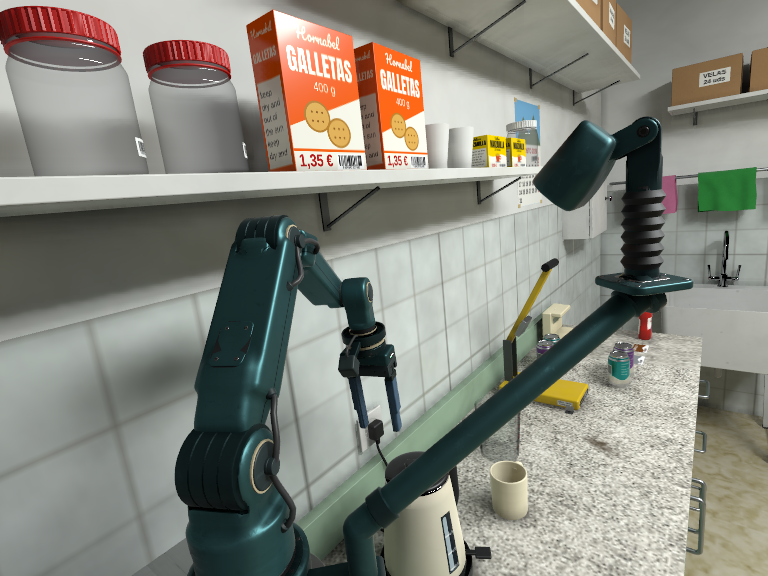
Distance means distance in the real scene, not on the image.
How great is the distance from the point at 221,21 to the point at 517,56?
1.25 metres

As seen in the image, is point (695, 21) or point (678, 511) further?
point (695, 21)

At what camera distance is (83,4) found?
20.51 inches

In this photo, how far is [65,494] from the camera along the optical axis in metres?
0.53

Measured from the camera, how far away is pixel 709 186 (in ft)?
8.05

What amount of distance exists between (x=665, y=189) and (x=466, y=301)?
201.5cm

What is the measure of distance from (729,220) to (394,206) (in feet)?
8.45

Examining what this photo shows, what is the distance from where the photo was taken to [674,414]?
1234 millimetres

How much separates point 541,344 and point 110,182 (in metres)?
1.49

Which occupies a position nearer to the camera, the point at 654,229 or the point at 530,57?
the point at 654,229

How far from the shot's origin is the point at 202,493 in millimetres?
342

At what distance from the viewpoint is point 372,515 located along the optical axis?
35.8cm

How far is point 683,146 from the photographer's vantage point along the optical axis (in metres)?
2.60

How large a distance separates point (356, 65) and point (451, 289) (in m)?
0.76

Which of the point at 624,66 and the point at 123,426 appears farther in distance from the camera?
the point at 624,66

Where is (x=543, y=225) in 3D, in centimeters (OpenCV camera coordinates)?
(75.7, -29.7, 197.5)

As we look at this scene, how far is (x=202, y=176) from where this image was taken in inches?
17.57

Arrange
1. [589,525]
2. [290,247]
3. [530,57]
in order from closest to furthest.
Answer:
[290,247] < [589,525] < [530,57]

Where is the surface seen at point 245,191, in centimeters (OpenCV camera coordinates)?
(-16.3, -11.4, 49.0)

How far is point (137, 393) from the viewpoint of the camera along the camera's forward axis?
0.59m

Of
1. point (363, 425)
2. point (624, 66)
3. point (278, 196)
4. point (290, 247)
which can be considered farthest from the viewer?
point (624, 66)

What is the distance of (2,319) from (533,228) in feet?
5.92

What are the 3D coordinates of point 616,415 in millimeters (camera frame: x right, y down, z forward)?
(705, 386, 1261)
